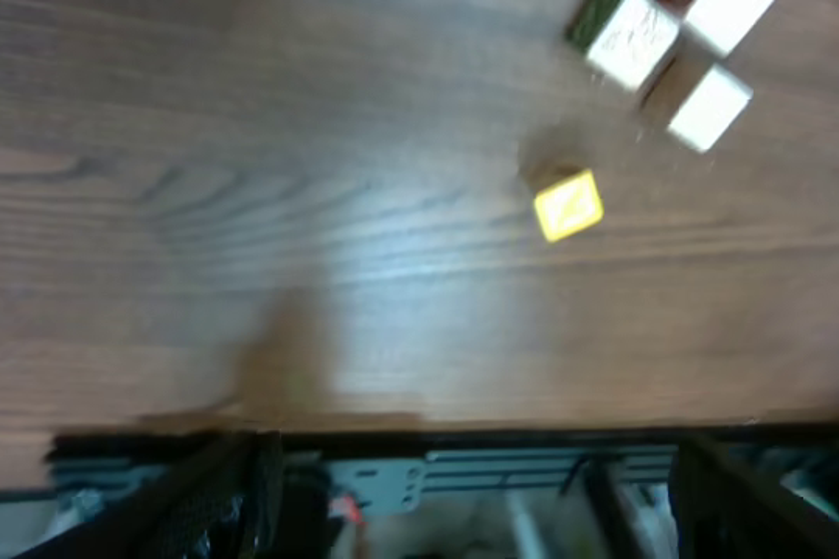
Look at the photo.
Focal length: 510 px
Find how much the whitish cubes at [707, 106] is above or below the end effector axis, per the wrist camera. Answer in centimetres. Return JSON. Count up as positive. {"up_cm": 4.2}
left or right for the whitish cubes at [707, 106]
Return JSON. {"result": "right"}
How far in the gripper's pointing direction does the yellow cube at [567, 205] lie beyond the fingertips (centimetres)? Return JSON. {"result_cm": 17.5}
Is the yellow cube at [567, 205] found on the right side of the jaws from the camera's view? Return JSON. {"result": true}
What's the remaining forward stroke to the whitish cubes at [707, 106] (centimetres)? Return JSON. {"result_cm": 17.8}
